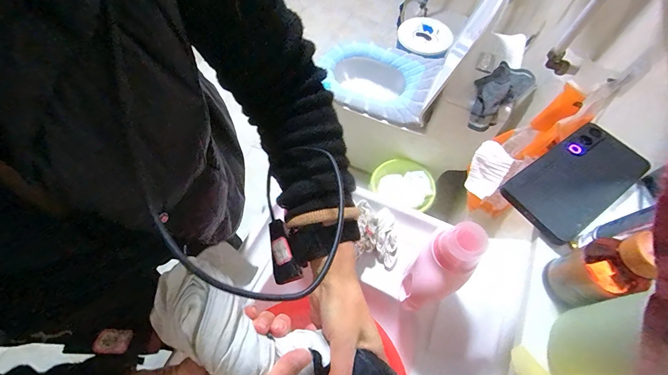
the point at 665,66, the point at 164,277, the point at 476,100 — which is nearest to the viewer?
the point at 164,277

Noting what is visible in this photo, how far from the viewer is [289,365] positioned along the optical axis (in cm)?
26.9

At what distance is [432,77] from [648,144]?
811mm

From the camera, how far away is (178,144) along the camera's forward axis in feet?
0.789

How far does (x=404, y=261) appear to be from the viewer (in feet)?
2.019

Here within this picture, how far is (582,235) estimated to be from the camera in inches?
12.21

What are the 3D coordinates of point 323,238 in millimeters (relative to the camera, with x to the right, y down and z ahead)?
(-11, 52, 322)

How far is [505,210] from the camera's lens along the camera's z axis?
742mm

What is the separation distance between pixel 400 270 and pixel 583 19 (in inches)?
38.79

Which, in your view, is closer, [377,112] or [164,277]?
[164,277]

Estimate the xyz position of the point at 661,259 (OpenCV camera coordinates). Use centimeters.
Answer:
(13.7, 3.0, 13.3)

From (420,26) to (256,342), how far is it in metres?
1.719

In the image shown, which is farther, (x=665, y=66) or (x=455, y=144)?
(x=455, y=144)

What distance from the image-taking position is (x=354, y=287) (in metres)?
0.319

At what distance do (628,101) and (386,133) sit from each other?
0.880m

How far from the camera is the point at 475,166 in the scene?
0.744 m

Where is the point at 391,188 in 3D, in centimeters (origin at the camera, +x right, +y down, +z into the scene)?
(23.5, 0.2, 130.2)

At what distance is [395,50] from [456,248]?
1116mm

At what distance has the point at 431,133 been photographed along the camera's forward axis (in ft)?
3.710

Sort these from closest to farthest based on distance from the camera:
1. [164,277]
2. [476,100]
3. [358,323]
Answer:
1. [164,277]
2. [358,323]
3. [476,100]

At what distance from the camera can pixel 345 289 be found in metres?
0.313

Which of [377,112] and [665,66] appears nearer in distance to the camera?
[665,66]
